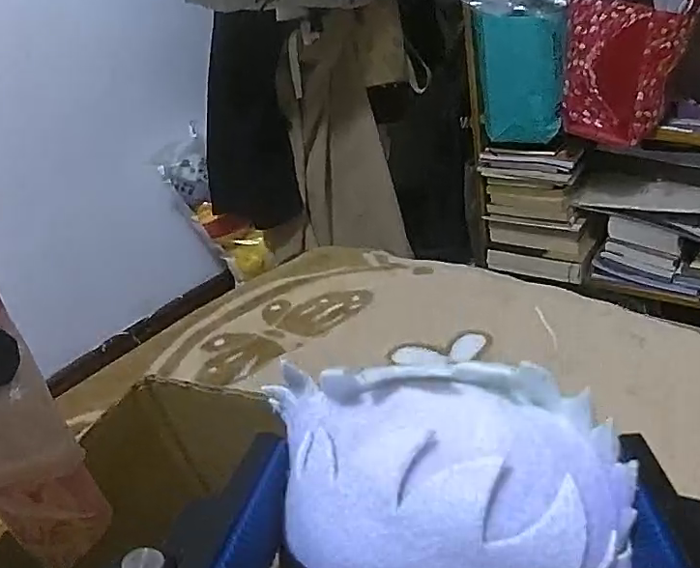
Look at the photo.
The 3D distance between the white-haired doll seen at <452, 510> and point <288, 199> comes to 118.4 cm.
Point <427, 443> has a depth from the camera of 8.8 cm.
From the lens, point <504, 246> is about 121.3 cm away.
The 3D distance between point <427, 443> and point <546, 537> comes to 2.3 cm.
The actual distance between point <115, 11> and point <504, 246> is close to 98.2 cm.
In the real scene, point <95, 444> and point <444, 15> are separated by 118.8 cm, point to point.
